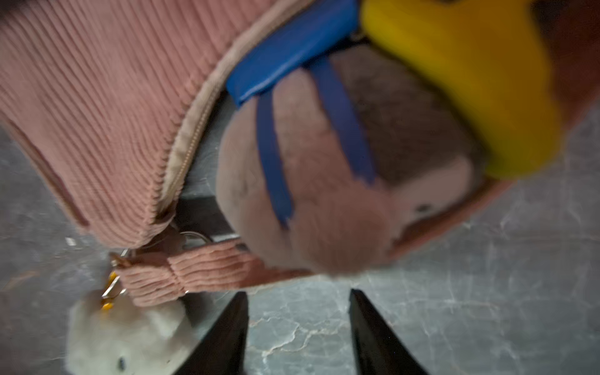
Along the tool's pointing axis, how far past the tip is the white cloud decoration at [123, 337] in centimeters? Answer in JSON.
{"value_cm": 0.7}

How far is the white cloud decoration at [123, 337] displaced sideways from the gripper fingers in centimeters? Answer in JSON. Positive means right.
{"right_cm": -9.9}

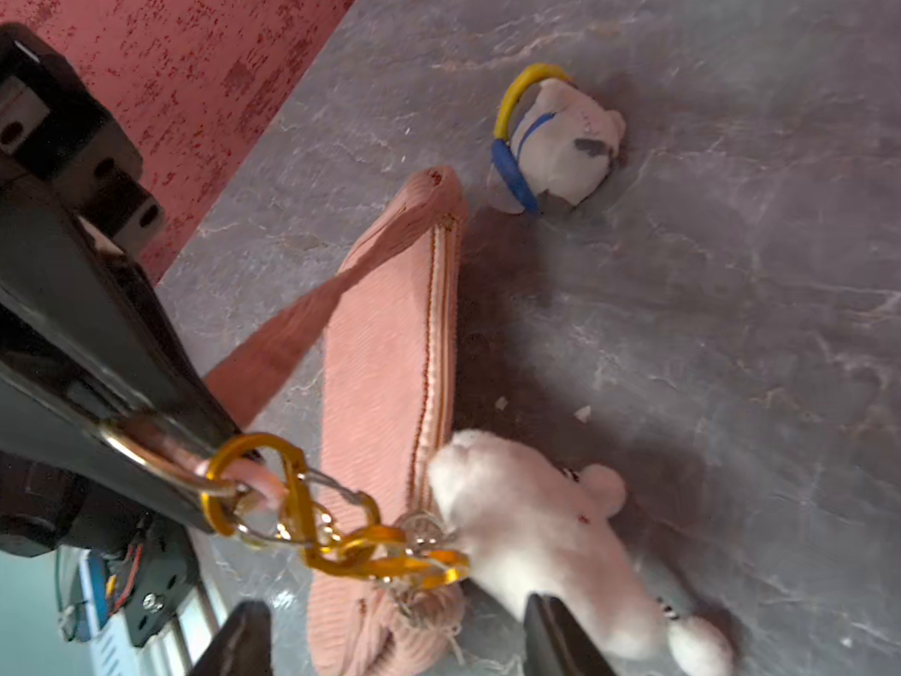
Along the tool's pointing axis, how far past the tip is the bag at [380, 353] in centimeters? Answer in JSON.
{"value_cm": 24.0}

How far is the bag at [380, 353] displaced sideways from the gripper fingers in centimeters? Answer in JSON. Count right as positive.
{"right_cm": -0.8}

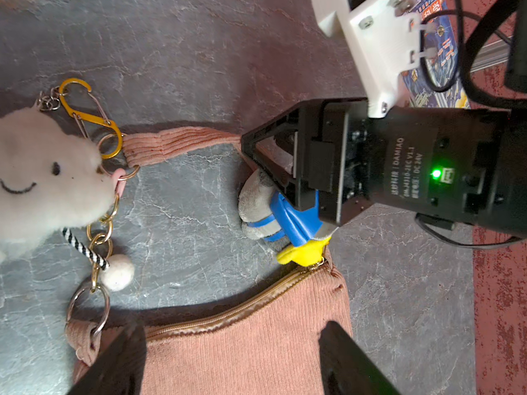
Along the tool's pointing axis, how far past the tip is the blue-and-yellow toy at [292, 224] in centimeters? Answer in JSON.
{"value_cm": 10.5}

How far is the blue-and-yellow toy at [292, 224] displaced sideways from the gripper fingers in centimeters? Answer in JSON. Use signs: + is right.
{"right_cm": 4.5}

